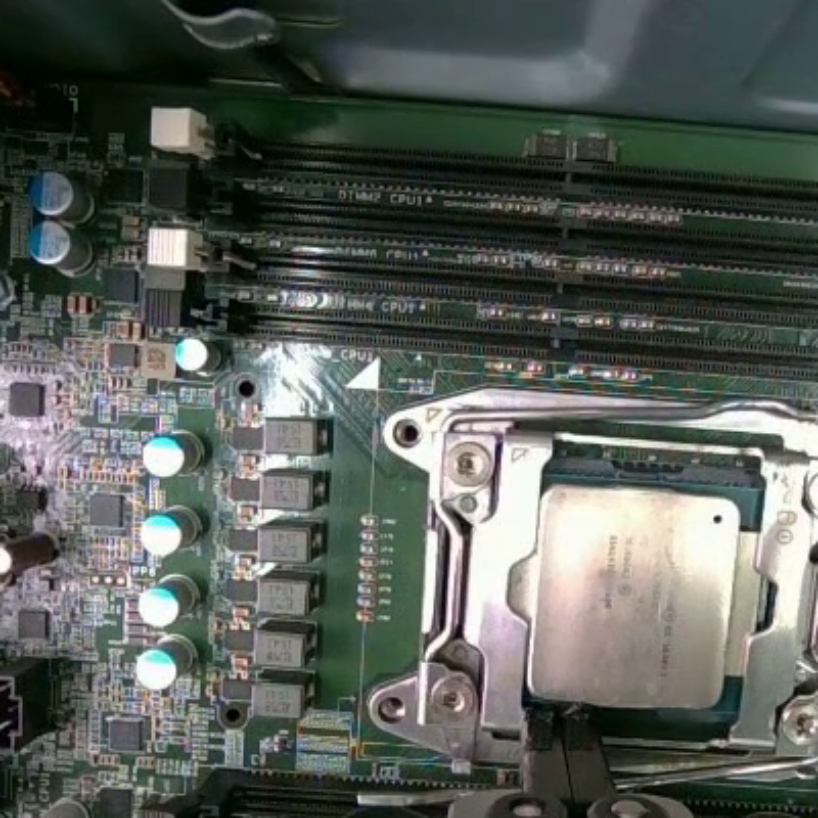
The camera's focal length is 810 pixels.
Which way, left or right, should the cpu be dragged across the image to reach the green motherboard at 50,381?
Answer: left
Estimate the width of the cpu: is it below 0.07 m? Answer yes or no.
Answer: yes
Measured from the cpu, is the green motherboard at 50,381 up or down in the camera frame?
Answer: up
